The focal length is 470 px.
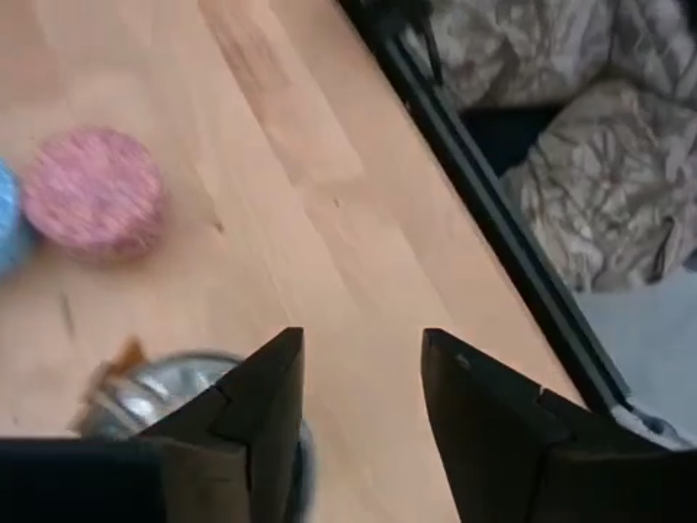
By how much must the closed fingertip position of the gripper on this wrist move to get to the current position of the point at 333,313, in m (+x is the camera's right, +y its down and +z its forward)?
(-0.012, 0.008, 0.146)

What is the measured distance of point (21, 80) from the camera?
25.5 centimetres

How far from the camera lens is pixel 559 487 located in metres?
0.057

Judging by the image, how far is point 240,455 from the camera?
0.054m

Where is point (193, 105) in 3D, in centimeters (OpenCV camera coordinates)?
(-9.3, -9.3, 27.5)

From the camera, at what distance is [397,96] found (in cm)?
31.5

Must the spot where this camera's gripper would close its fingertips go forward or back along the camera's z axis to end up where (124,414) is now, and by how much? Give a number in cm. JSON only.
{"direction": "forward", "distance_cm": 9.9}

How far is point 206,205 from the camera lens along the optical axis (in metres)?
0.258

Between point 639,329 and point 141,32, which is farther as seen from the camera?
point 639,329

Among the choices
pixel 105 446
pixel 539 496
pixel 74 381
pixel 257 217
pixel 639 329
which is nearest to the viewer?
pixel 105 446

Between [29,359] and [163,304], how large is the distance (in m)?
0.066

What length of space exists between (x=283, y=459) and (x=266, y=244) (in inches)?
7.41

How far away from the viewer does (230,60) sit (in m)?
0.291

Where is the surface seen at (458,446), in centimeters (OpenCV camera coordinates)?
(2.0, 3.3, 8.6)

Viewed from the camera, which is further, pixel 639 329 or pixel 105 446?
pixel 639 329

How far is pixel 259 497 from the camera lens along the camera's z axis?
6.4 cm

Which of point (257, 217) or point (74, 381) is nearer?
point (74, 381)

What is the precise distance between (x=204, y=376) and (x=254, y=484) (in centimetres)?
17.1

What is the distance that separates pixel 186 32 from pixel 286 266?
6.51 inches

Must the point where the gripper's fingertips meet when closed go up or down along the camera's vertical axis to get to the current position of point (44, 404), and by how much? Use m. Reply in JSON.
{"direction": "down", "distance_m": 0.047}

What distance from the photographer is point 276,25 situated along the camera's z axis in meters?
0.308

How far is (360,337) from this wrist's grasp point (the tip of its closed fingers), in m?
0.147

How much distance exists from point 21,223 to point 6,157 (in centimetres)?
6.3

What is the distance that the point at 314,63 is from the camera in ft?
1.002

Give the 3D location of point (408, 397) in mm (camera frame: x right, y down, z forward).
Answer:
(31, 72, 251)

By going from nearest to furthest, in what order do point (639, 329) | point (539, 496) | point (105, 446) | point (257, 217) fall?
point (105, 446)
point (539, 496)
point (257, 217)
point (639, 329)

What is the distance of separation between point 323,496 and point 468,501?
164 mm
